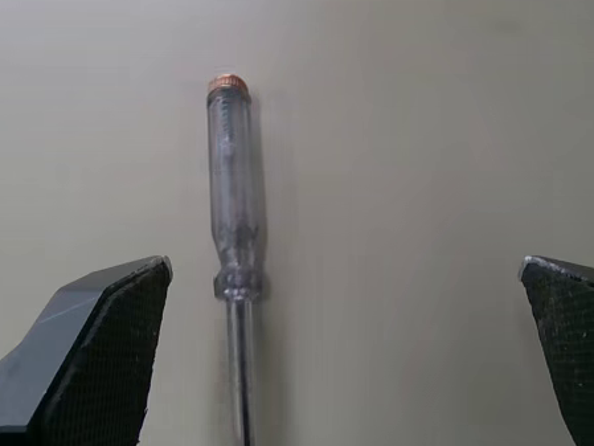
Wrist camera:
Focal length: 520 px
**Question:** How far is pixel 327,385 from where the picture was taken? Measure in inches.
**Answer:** I'd estimate 4.9 in.

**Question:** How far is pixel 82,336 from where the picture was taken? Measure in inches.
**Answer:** I'd estimate 2.6 in.

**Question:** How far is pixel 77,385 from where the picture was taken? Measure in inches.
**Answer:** I'd estimate 2.5 in.

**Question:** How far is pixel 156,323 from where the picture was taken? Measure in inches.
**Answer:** I'd estimate 3.7 in.

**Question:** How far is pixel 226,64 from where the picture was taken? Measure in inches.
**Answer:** I'd estimate 6.7 in.

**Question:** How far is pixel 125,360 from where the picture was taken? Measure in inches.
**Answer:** I'd estimate 3.0 in.

